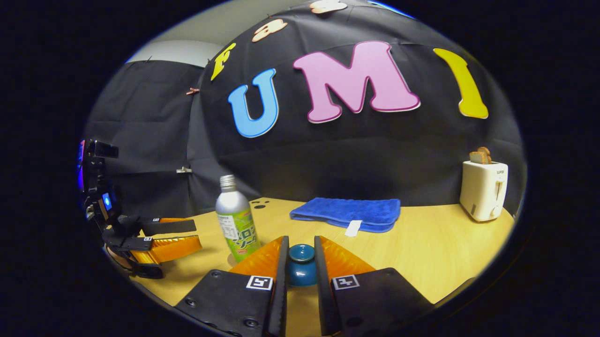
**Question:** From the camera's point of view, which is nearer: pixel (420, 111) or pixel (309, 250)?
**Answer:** pixel (309, 250)

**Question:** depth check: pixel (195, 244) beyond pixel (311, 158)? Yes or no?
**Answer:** No

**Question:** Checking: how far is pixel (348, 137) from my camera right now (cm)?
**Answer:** 44.5

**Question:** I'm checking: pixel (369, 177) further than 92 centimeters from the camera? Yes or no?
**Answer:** No

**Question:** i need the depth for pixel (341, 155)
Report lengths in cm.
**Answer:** 48.3

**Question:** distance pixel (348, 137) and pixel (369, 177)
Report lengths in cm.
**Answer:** 16.2

